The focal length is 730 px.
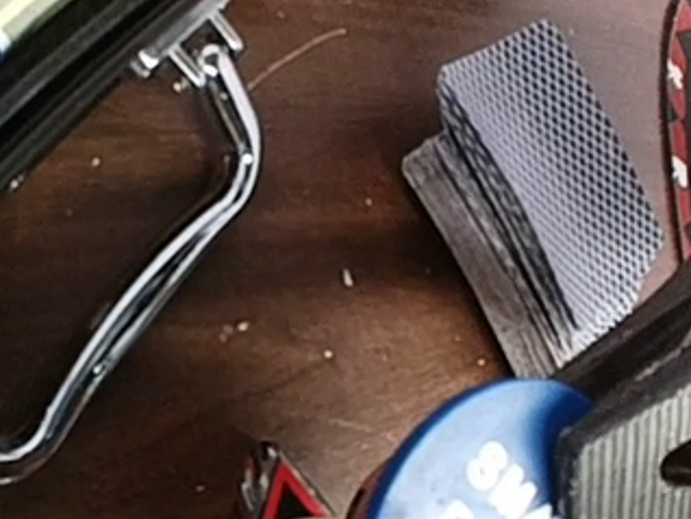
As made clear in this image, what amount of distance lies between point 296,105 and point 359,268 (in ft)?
0.16

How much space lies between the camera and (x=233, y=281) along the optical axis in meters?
0.17

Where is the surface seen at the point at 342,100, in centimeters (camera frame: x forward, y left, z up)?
(20.6, 0.1, 4.5)

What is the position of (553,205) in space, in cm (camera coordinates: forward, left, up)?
(21.2, -6.1, 1.7)

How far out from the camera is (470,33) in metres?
0.25

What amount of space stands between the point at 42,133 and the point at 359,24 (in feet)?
0.41

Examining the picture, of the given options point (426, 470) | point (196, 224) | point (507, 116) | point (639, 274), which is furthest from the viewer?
point (639, 274)

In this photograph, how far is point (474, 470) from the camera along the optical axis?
0.09 meters

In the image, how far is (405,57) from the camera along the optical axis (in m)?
0.23

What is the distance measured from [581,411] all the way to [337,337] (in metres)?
0.09

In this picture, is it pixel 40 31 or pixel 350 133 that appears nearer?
pixel 40 31

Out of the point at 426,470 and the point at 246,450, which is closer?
the point at 426,470

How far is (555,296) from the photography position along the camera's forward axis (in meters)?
0.20

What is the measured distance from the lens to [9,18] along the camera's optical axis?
4.93 inches

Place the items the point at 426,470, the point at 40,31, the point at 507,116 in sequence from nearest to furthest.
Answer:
the point at 426,470
the point at 40,31
the point at 507,116

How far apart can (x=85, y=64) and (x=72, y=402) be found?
65 millimetres

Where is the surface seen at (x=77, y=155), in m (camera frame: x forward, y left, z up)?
(0.157, 0.060, 0.024)

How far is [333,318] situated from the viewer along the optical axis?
18.7 cm

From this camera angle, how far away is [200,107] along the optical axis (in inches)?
7.03

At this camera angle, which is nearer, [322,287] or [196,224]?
[196,224]

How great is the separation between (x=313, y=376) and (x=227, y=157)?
0.06m

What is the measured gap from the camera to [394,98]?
0.22 meters
